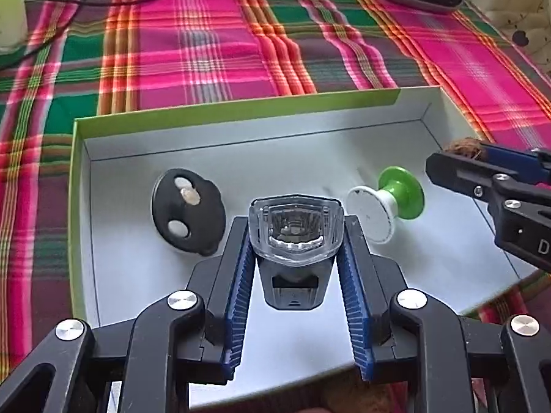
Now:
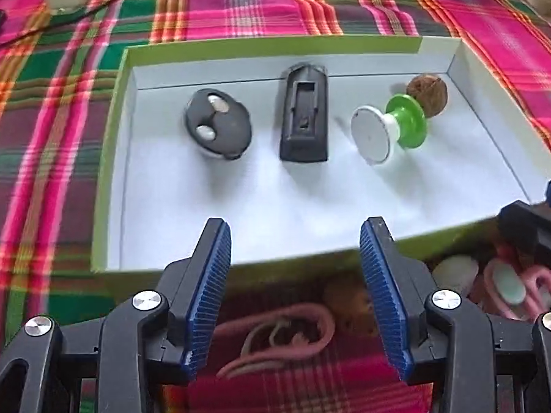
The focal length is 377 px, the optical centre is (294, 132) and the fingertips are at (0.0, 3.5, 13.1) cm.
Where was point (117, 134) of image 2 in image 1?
[79, 224]
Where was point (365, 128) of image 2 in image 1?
[363, 208]
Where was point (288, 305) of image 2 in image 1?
out of view
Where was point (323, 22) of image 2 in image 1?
[287, 63]
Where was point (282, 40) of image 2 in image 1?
[249, 97]
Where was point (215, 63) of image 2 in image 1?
[178, 131]
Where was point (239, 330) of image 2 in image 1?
out of view
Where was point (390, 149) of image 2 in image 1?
[391, 227]
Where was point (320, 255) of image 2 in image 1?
[323, 375]
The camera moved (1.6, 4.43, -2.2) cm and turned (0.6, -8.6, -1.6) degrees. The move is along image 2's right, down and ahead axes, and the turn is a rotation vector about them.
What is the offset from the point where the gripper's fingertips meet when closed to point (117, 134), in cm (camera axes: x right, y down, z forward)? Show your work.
In image 1: (79, 224)
Lens distortion: too large to triangulate
Depth ≈ 18.0 cm
Right of the camera ≈ -9.1 cm
Down from the camera ≈ 0.1 cm
From the fingertips = (right, down, depth) - fingertips = (-9.1, 0.1, 18.0) - (0.0, 3.5, 13.1) = (-9.1, -3.4, 4.9) cm
Between the fingers? no
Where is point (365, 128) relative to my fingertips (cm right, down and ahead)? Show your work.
In image 1: (363, 208)
Lens distortion: small
Without the rotation = (363, 208) rotated by (-0.6, 8.6, 1.6) degrees = (421, 218)
Disparity in y = 218 - 128 = 90 px
Pixels from centre = 218 - 132 = 86 px
Depth = (focal length * move down - pixels from centre * move ahead) / disparity = (377 * 4.43 - 86 * (-2.2)) / 90 = (1670.11 - (-189.2)) / 90 = 1859.31 / 90 = 20.7 cm
Right of the camera = (x - centre x) * depth / focal length = (365 - 294) * 20.7 / 377 = 3.9 cm
Down from the camera = (y - centre y) * depth / focal length = (128 - 132) * 20.7 / 377 = -0.2 cm
From the fingertips = (right, down, depth) - fingertips = (3.9, -0.2, 20.7) - (0.0, 3.5, 13.1) = (3.9, -3.7, 7.6) cm
Between the fingers? no
